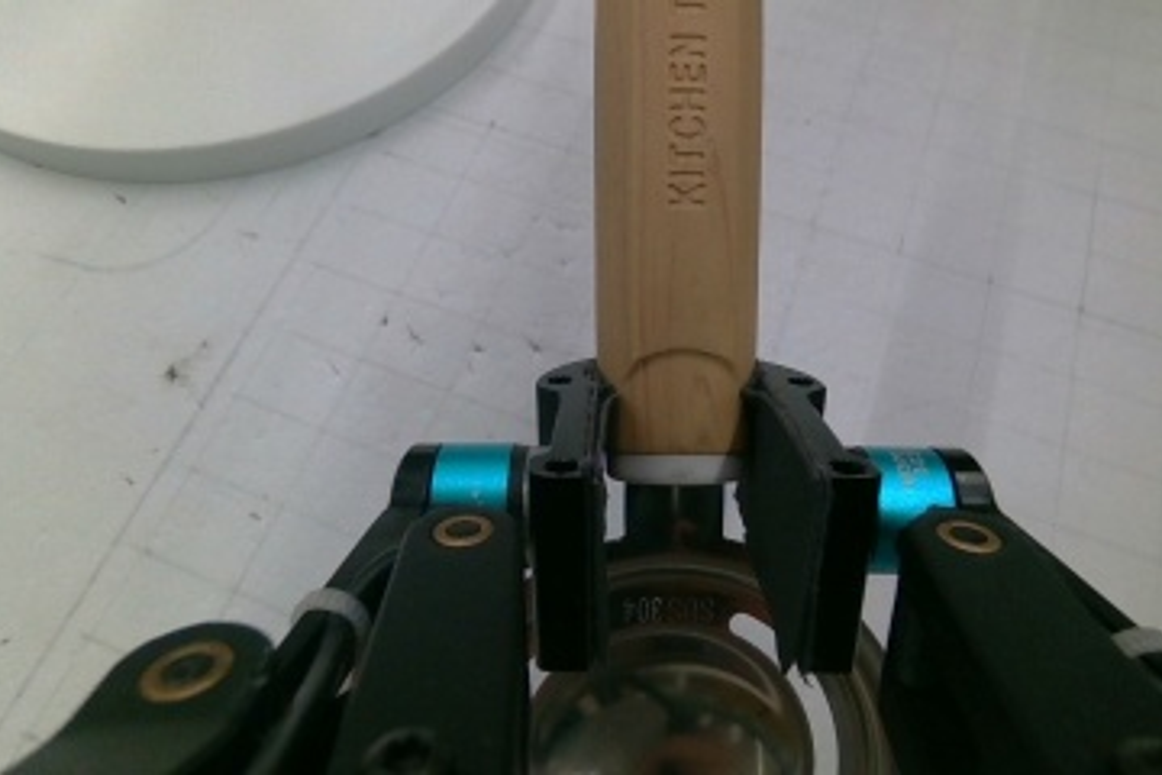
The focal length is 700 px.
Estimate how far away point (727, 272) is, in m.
0.082
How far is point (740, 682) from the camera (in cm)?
8.4
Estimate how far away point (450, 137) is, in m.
0.199
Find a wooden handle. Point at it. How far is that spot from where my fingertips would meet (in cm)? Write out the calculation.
Where the fingertips would meet: at (666, 434), depth: about 11.4 cm
Wooden handle: at (679, 46), depth: about 8.2 cm
Forward = object depth - fingertip depth = 8.2 - 11.4 = -3.2 cm
Right of the fingertips: about -0.1 cm
Down from the fingertips: about -4.8 cm
Straight-line distance = sqrt(forward^2 + right^2 + down^2) = sqrt((-3.2)^2 + (-0.1)^2 + (-4.8)^2) = 5.8 cm
